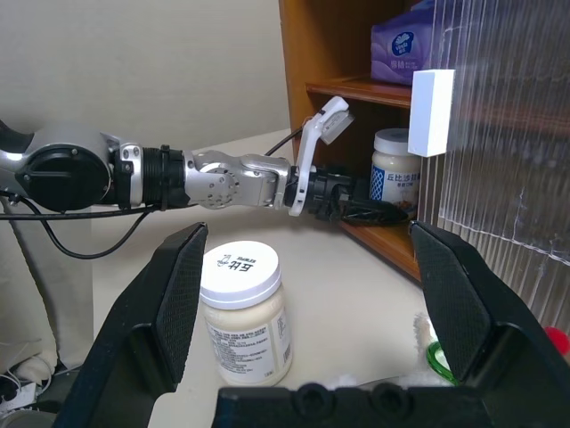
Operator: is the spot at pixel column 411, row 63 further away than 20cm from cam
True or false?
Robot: true
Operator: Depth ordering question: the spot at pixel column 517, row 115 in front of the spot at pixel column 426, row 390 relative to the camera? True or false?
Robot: false
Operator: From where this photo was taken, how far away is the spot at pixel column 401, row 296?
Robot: 30.3cm.
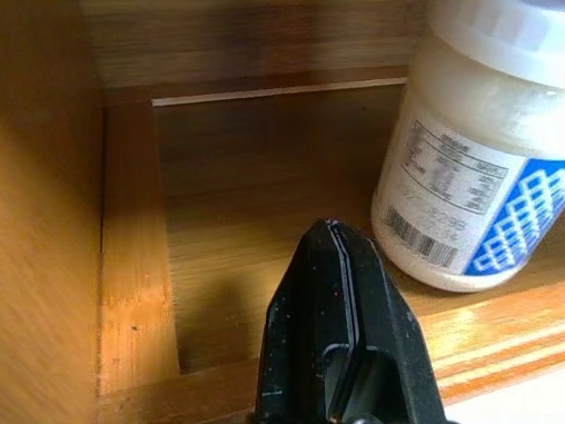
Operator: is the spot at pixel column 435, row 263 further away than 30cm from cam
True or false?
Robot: false
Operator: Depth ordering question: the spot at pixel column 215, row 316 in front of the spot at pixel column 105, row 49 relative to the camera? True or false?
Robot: true
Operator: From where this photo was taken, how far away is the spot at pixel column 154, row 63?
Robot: 22.0cm.
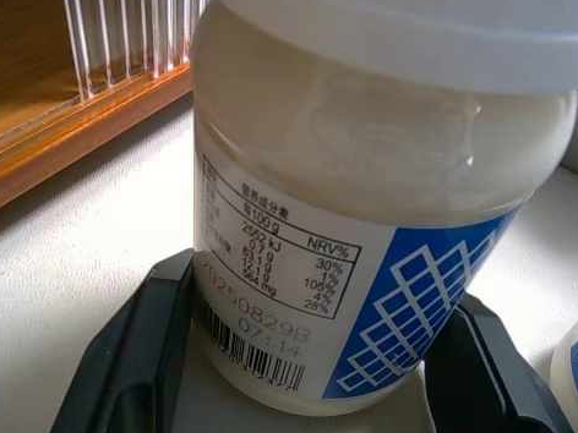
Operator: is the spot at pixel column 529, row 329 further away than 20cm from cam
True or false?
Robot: false
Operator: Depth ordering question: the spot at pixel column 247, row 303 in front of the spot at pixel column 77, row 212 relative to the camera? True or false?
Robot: true
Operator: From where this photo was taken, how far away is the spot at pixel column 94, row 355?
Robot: 7.0cm.
